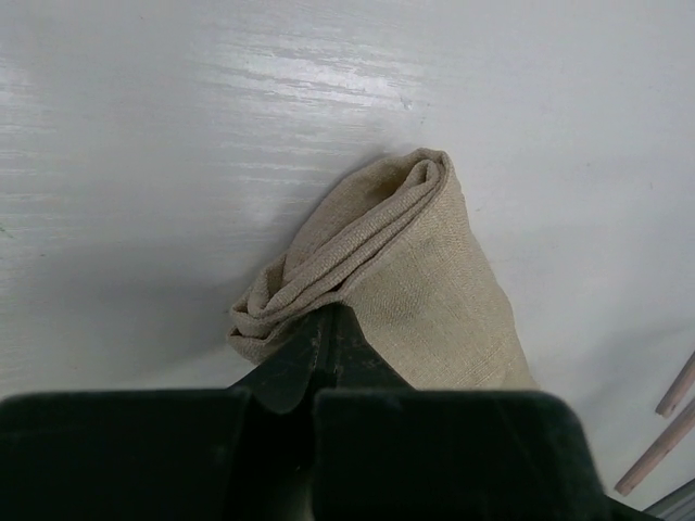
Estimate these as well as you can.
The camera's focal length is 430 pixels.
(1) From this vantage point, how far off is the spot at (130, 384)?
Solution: The z-distance from the camera to the spot at (130, 384) is 13.3 centimetres.
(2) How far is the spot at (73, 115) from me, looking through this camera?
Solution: In this image, the depth of the spot at (73, 115) is roughly 10.2 centimetres.
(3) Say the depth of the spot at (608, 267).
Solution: From the viewpoint of this photo, the spot at (608, 267) is 24.1 centimetres away.
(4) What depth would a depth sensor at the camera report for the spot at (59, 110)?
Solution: The spot at (59, 110) has a depth from the camera of 10.0 centimetres.
